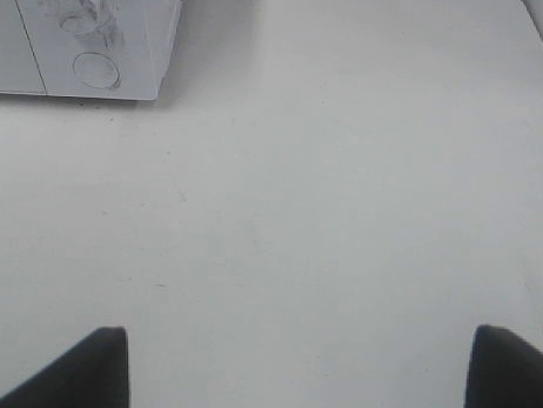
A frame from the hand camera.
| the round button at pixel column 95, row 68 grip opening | 3.6 centimetres |
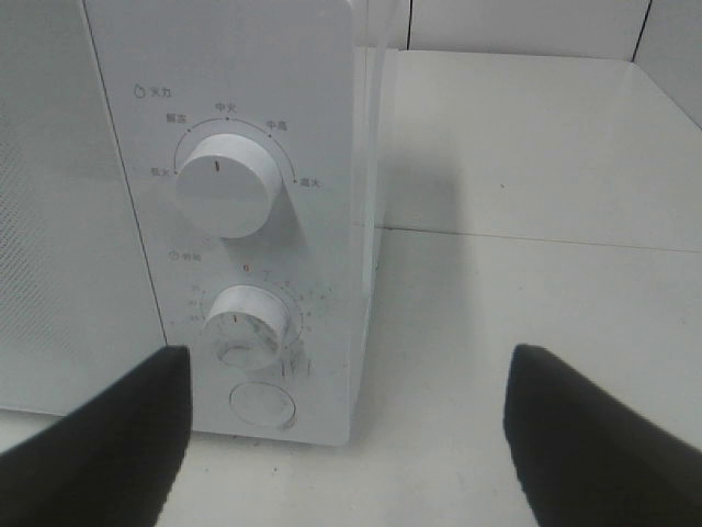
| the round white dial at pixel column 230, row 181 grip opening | 3.5 centimetres |
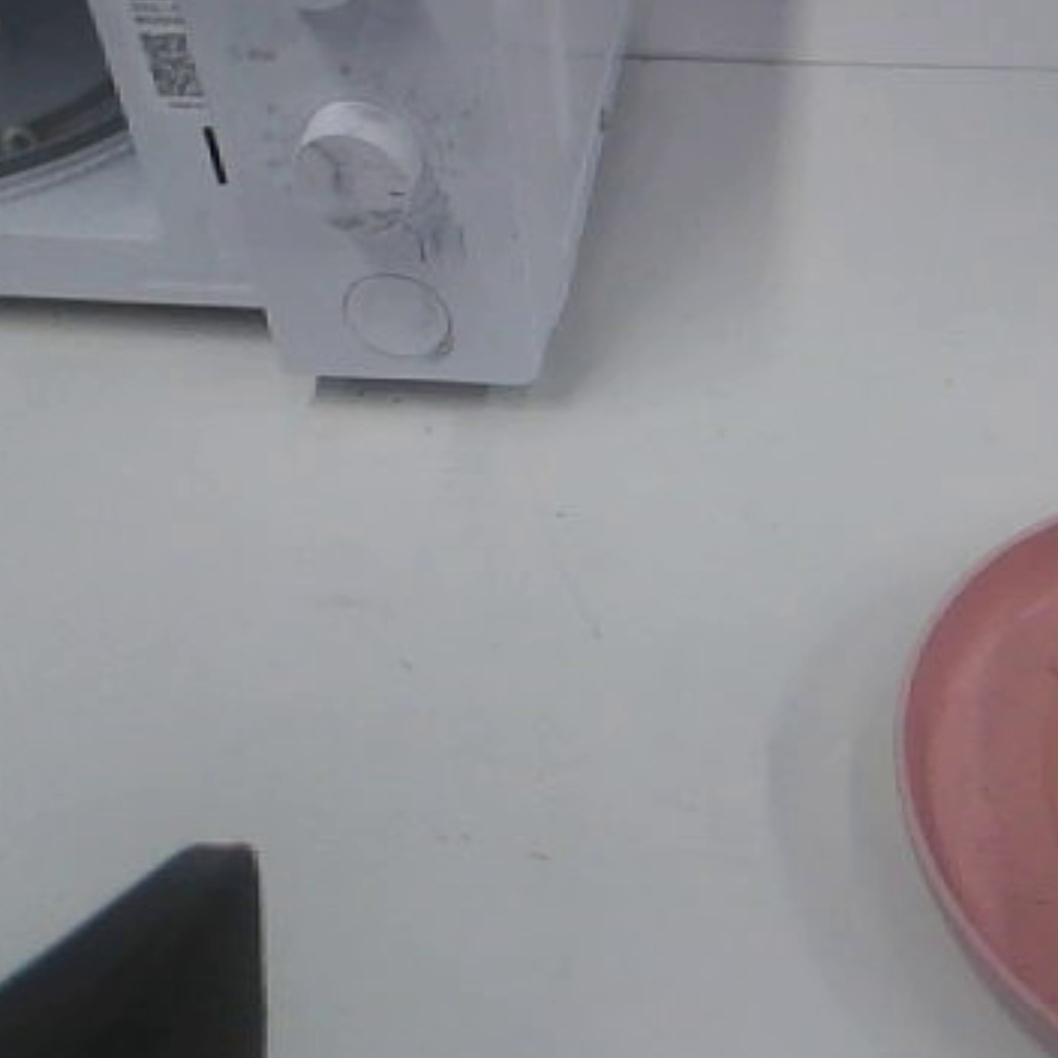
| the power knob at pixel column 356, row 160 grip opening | 3.8 centimetres |
